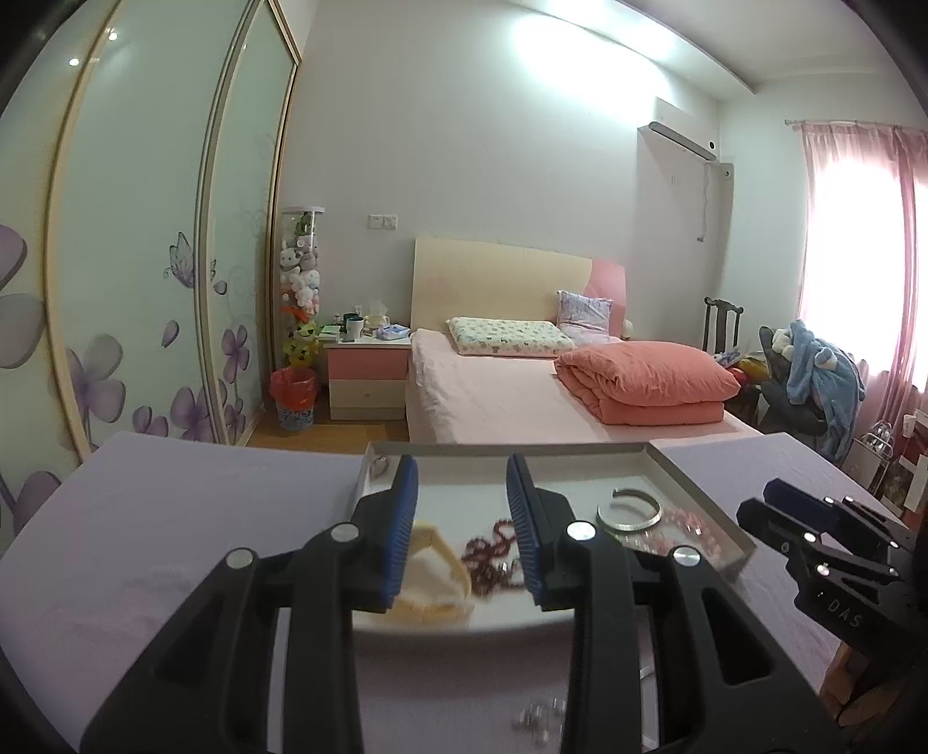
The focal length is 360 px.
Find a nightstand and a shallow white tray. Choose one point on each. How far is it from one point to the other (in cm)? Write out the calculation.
Nightstand: at (369, 370), depth: about 185.3 cm
Shallow white tray: at (462, 480), depth: about 34.8 cm
Difference in the image plane: about 51.9 cm
Depth difference = 185.3 - 34.8 = 150.5 cm
Distance = sqrt(difference in the image plane^2 + depth difference^2) = sqrt(51.9^2 + 150.5^2) = 159.2 cm
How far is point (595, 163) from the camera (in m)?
2.035
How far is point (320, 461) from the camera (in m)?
0.352
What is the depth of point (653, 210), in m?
2.230
